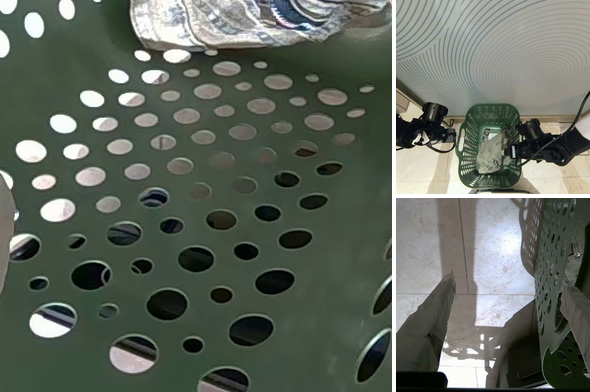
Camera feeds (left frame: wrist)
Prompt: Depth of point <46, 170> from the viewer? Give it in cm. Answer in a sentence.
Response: The camera sees point <46, 170> at a depth of 31.2 centimeters.

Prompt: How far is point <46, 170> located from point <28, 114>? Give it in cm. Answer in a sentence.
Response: The Euclidean distance from point <46, 170> to point <28, 114> measures 4.4 centimeters.

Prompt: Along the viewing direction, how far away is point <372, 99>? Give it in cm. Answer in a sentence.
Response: The distance between the lens and point <372, 99> is 35.3 centimeters.

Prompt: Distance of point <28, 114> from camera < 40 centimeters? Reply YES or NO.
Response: YES

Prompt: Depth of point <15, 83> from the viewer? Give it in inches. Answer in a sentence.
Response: The range from the camera to point <15, 83> is 13.5 inches.

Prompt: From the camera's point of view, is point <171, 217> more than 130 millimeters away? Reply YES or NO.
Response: YES

